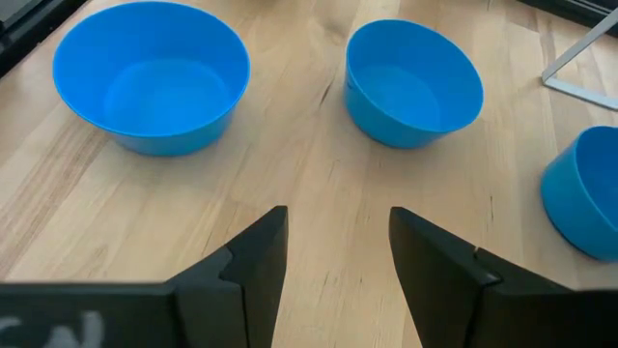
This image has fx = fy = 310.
Question: Give the pixel coordinates of any blue bowls.
Answer: [401, 92]

Question: closer one? the surface at [323, 200] / the surface at [315, 101]
Answer: The surface at [323, 200], I think.

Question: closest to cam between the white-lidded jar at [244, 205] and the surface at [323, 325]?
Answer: I don't see the white-lidded jar anywhere in the frame.

